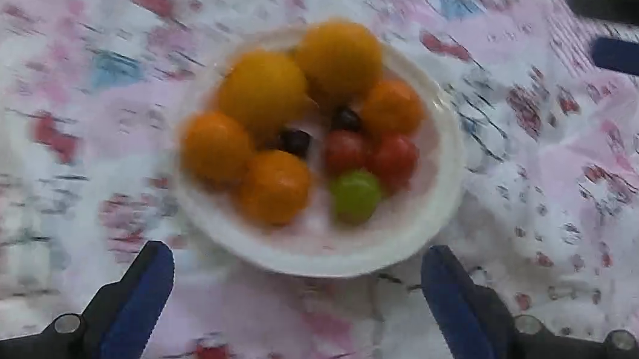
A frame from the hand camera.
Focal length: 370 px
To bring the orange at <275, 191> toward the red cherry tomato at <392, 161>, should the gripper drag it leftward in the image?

no

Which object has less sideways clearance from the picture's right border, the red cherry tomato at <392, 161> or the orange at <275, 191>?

the red cherry tomato

